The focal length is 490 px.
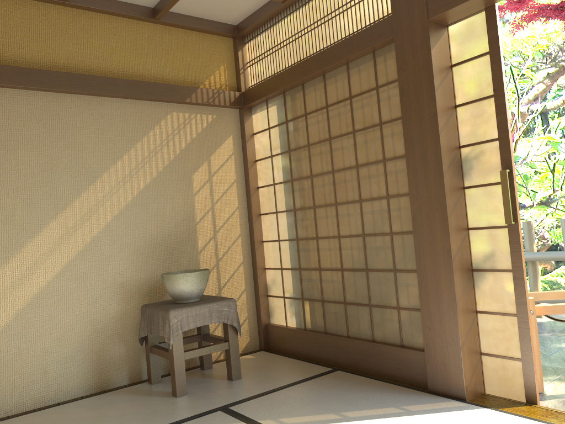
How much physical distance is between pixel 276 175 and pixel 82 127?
161 centimetres

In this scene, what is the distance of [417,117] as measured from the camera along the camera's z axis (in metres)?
2.98

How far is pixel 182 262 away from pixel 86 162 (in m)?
1.10

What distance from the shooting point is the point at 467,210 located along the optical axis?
297 cm

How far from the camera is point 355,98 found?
3504 millimetres

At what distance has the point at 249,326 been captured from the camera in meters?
4.45

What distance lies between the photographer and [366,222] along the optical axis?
348cm

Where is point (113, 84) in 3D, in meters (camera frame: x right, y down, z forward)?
(-1.31, -0.99, 3.80)

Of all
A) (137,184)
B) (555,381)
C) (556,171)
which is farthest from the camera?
(556,171)

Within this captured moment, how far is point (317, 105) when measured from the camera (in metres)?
3.83

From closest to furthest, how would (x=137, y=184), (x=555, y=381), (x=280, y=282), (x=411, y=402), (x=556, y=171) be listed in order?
(x=411, y=402), (x=555, y=381), (x=137, y=184), (x=280, y=282), (x=556, y=171)

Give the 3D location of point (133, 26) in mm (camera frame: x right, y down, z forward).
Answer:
(-1224, -1518, 4012)

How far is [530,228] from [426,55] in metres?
3.15

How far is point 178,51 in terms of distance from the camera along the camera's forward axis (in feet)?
13.9

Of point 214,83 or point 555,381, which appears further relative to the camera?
point 214,83

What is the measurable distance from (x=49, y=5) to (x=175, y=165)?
1496mm

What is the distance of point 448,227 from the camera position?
9.32ft

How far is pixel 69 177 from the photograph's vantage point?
11.9 feet

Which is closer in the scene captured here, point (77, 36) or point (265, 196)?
point (77, 36)

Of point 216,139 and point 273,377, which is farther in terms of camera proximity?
point 216,139

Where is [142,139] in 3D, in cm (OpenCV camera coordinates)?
(-114, -59, 398)

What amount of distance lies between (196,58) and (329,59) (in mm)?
1375

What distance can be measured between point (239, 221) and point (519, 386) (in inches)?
102
